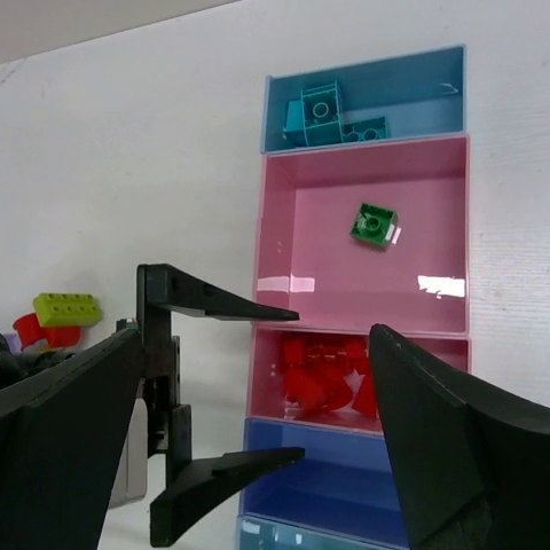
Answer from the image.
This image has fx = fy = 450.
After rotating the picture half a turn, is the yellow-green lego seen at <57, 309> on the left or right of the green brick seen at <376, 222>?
right
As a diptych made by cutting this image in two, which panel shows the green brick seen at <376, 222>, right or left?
right
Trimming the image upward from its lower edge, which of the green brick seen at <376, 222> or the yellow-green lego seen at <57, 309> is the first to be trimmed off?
the yellow-green lego
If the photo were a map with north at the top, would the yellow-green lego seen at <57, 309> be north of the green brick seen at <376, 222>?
no
